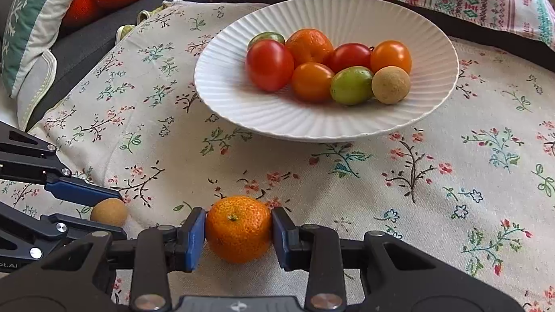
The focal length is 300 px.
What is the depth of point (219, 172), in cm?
21.2
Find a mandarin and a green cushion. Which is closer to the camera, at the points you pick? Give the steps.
Mandarin: pixel (238, 227), depth ≈ 13.4 cm
Green cushion: pixel (42, 5), depth ≈ 39.8 cm
Compare the depths: 13.4 < 39.8
Closer to the camera: mandarin
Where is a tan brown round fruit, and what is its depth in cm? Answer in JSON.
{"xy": [109, 211], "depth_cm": 19.0}
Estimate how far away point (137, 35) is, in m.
0.422
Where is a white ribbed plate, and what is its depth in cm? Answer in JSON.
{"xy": [224, 97], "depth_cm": 21.6}
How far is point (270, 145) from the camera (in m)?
0.214
